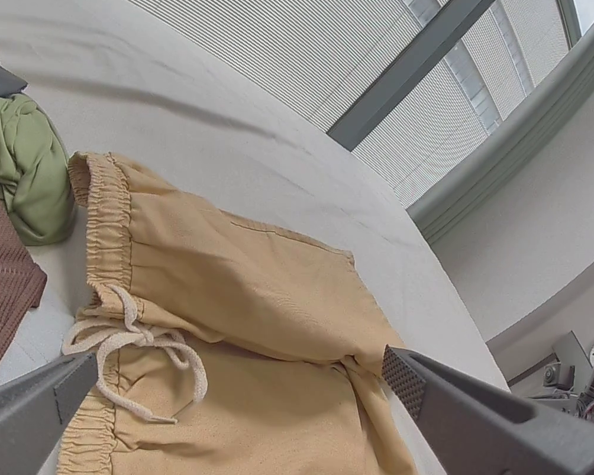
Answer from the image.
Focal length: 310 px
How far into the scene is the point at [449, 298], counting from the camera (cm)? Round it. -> 101 centimetres
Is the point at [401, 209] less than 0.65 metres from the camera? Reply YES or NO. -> NO
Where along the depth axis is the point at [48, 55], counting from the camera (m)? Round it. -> 0.28 metres
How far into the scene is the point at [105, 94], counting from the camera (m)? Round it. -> 0.33 metres
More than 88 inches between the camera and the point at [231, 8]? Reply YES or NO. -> NO
